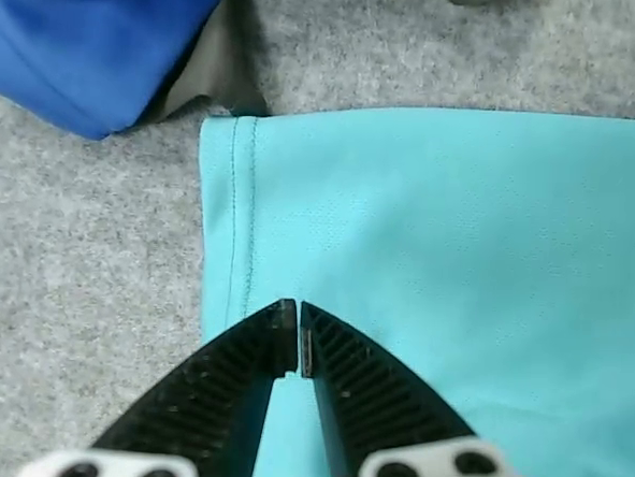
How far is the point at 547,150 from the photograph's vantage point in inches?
6.68

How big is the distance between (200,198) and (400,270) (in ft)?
0.260

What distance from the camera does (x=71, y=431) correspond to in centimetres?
19.6

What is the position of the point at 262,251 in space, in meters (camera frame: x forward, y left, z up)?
(0.178, 0.020, -0.005)

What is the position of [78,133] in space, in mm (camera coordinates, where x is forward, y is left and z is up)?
(172, 84, 37)

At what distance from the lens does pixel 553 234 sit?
0.172 m

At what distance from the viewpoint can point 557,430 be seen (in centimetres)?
16.5

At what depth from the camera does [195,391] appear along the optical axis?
0.311 ft

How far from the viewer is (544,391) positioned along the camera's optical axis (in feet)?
0.548

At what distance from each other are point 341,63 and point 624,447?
16.3 cm

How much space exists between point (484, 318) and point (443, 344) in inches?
0.68

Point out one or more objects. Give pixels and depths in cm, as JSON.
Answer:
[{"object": "blue shirt", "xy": [99, 30], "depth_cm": 15.3}, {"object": "flat teal shirt", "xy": [464, 245], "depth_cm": 17.4}]

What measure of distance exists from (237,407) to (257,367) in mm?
14

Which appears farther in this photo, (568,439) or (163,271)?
(163,271)

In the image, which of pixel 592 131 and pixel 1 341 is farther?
pixel 1 341

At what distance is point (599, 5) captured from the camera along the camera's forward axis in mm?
169

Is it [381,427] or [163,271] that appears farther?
[163,271]

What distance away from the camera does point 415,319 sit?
0.176 m
